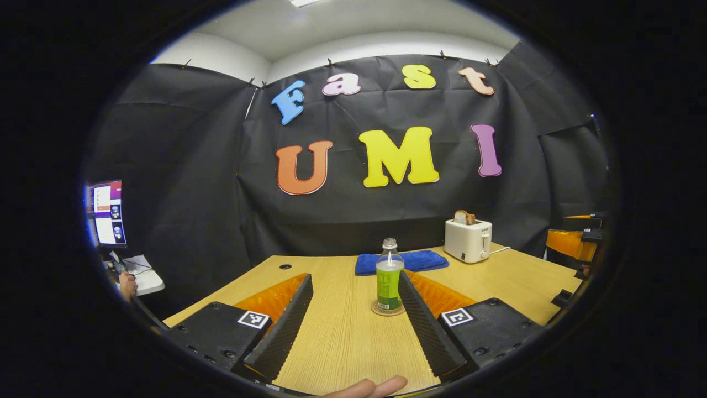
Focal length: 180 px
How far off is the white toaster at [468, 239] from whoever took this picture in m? 0.490
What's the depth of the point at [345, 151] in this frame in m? 0.752
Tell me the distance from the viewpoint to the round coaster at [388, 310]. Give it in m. 0.306
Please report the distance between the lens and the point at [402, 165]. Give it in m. 0.703
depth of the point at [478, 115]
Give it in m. 0.625
